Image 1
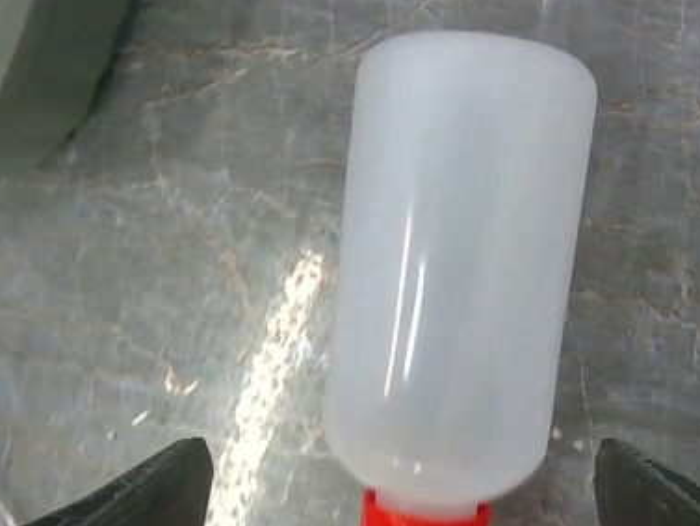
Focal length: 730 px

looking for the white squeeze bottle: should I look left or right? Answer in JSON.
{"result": "right"}
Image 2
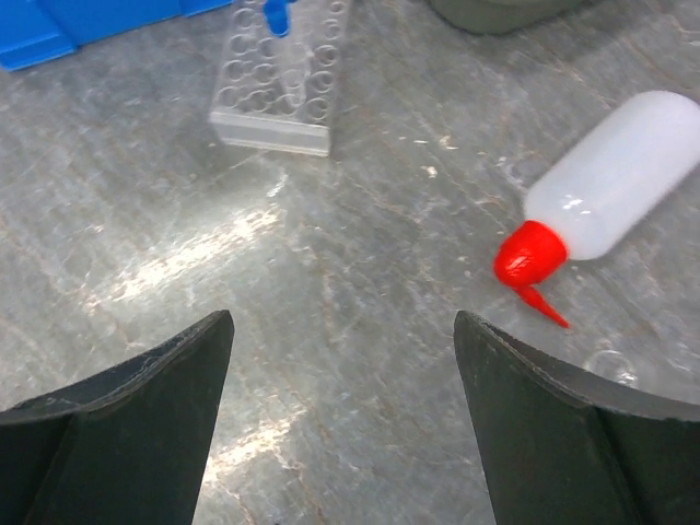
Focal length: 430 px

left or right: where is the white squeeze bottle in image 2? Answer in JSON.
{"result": "right"}
